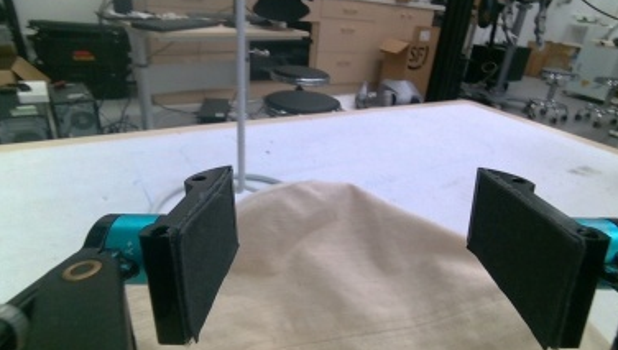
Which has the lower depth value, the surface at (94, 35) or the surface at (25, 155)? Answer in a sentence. Depth-wise, of the surface at (94, 35) and the surface at (25, 155), the nearer is the surface at (25, 155).
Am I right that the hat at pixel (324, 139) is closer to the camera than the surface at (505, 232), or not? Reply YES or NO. I can't see the hat here.
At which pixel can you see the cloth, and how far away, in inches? (357, 278), 8 inches
